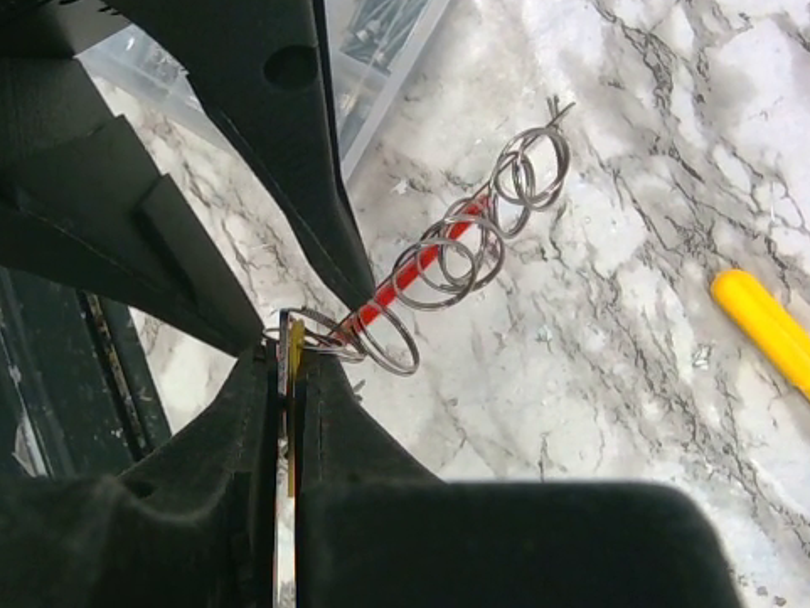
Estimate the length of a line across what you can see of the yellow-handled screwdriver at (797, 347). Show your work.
Physical size ≈ 1.8 cm
Edge pixels: (776, 367), (809, 336)
Apparent size = √((809 − 776)² + (367 − 336)²) = 45 px
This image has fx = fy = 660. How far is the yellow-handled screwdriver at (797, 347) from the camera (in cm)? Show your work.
Depth = focal length × physical size ÷ apparent size = 660 × 1.8 ÷ 45 = 26.4 cm
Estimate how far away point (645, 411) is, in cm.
30.5
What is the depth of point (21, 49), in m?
0.119
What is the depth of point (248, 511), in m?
0.063
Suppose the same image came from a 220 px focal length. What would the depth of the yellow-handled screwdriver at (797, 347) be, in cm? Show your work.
Depth = focal length × physical size ÷ apparent size = 220 × 1.8 ÷ 45 = 8.8 cm
